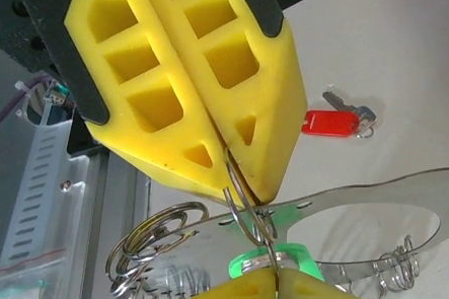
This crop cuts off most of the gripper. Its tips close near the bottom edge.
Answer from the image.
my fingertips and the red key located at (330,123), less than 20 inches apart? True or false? true
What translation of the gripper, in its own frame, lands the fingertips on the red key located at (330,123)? right: 1.7 inches / down: 2.0 inches / forward: 8.5 inches
